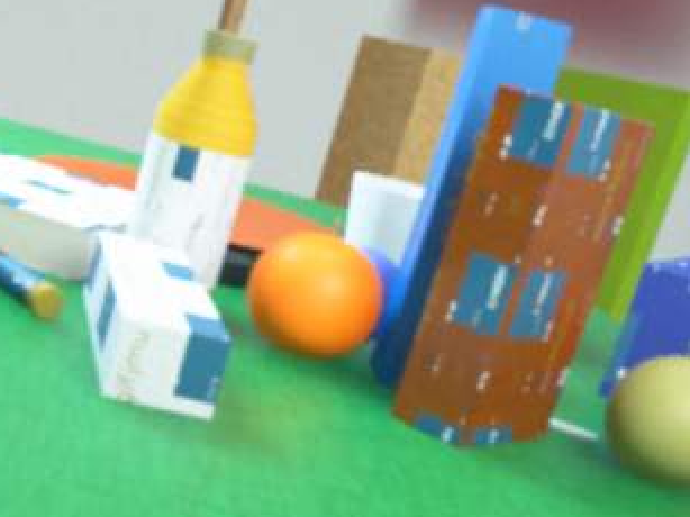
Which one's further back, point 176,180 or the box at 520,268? The farther one is point 176,180.
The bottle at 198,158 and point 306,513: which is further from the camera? That's the bottle at 198,158.
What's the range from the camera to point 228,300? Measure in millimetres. About 805 mm.
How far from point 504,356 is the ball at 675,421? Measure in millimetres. Close to 84 mm.
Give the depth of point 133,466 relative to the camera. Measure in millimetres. Approximately 476 mm.
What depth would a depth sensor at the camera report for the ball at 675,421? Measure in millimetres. That's 646 mm.
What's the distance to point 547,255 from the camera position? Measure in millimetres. Roughly 634 mm from the viewpoint.
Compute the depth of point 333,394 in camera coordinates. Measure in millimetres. It's roughly 662 mm from the lens.
